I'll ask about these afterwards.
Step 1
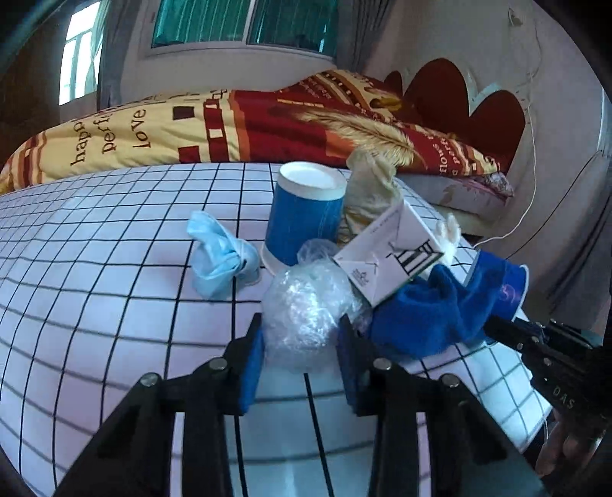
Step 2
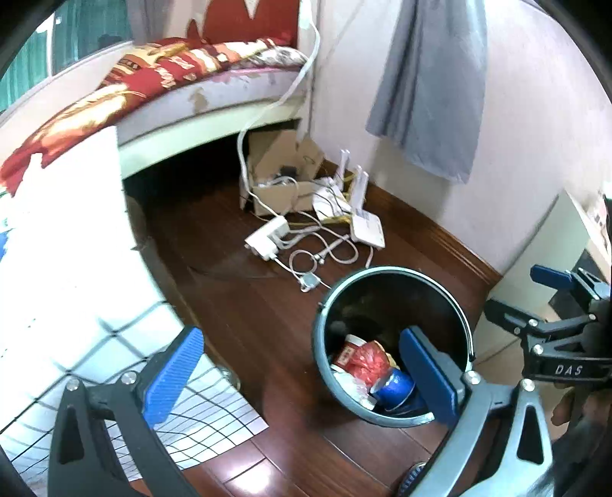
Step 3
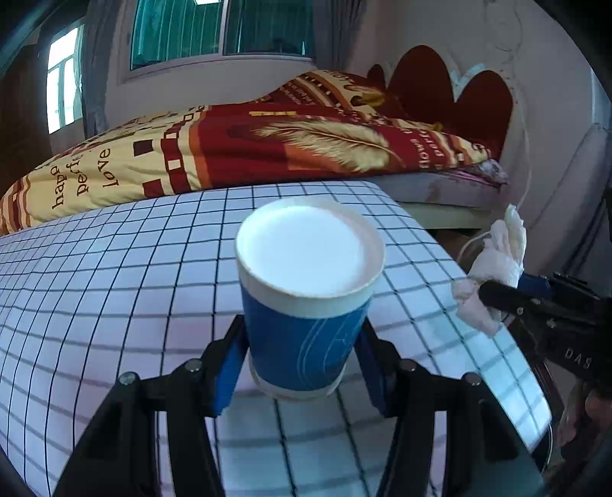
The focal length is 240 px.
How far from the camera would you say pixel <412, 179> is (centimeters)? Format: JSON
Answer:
{"value_cm": 53.8}
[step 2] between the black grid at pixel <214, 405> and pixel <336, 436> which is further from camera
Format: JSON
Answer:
{"value": "pixel <336, 436>"}
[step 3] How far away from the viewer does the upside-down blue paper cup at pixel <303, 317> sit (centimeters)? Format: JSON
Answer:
{"value_cm": 6.9}
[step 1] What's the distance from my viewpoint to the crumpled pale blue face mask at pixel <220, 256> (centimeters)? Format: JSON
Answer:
{"value_cm": 14.8}
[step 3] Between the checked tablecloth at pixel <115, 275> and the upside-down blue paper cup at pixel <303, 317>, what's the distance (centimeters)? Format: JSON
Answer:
{"value_cm": 27.2}
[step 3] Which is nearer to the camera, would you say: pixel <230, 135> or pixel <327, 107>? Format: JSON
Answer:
{"value": "pixel <230, 135>"}
